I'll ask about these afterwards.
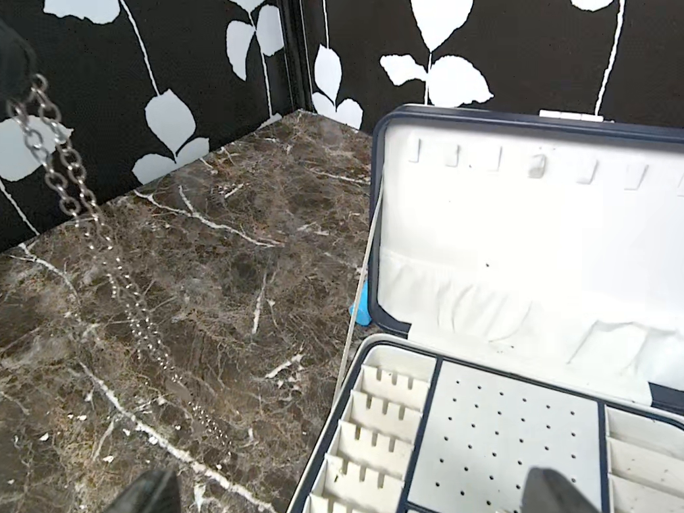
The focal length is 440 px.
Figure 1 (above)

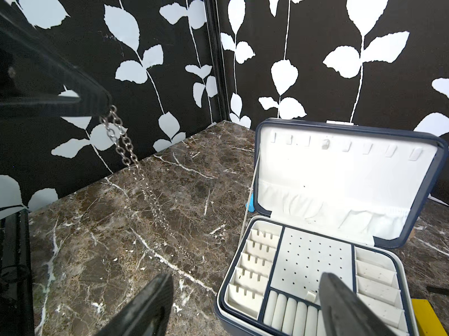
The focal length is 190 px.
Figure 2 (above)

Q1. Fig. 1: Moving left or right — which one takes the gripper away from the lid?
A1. left

